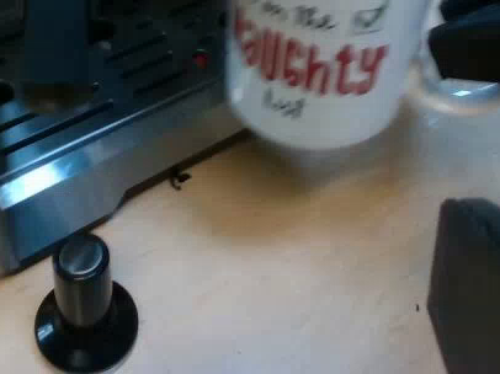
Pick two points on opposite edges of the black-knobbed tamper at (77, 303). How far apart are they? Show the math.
True size ≈ 4.5 cm
Endpoints: (41, 303), (133, 303)
Apparent size = 133 − 41 = 92 px
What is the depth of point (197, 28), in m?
0.444
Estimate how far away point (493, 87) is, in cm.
30.3
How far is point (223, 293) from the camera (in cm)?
38.5
